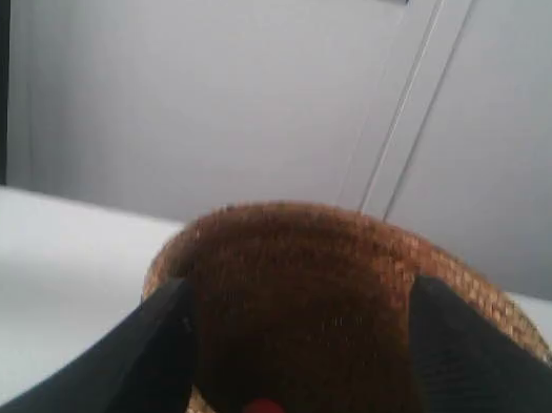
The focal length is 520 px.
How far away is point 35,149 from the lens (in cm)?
113.4

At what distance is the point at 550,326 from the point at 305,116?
569 millimetres

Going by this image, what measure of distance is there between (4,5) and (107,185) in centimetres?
40.2

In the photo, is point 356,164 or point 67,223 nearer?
point 67,223

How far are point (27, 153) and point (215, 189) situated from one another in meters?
0.409

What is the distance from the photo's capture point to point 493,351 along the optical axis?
0.085 metres

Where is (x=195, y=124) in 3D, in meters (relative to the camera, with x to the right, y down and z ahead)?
(-0.168, -0.171, 1.074)

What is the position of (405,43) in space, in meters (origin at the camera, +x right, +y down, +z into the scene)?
(0.244, -0.308, 0.957)

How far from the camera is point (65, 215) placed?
2.467 feet

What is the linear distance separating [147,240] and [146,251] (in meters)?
0.027

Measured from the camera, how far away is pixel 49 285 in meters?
0.623

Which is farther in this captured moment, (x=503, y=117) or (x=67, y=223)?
(x=503, y=117)

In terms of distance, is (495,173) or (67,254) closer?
(67,254)

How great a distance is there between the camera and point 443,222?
1.140 metres

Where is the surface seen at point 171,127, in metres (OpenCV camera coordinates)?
(-0.218, -0.165, 1.083)

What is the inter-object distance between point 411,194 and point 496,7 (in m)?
0.404

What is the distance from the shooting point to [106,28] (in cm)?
99.7

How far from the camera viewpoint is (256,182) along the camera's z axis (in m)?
1.120

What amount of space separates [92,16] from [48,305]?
0.623 m

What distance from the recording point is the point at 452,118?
1023 mm

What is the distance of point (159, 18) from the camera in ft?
3.209
